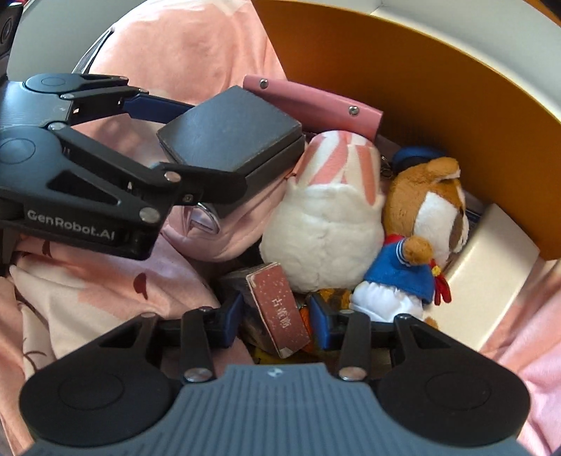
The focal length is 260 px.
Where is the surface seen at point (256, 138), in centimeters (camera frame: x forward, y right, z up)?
(12.7, -1.1, 4.9)

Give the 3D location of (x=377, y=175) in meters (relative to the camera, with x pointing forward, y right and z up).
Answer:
(0.134, 0.054, 0.033)

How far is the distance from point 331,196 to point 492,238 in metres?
0.125

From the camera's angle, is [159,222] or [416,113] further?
[416,113]

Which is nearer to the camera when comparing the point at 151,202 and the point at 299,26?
the point at 151,202

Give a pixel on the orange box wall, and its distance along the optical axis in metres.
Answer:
(438,105), 0.120 metres

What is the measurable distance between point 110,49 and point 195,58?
0.087m

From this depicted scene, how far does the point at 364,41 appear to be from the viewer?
0.375 feet

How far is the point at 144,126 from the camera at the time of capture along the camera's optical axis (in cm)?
16.3

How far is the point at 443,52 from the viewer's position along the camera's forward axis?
3.29 inches

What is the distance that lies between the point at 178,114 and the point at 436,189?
0.158 m

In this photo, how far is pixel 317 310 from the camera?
4.14 inches

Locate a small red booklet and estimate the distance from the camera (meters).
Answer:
[280,312], 0.125 meters

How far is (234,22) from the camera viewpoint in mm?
234

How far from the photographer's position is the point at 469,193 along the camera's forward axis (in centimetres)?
16.5

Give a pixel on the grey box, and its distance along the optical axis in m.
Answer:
[231,133], 0.129 m

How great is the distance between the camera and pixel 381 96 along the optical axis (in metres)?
0.153

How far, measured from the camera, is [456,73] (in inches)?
3.51

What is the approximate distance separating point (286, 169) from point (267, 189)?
16mm

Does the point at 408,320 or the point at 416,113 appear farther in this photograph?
the point at 416,113
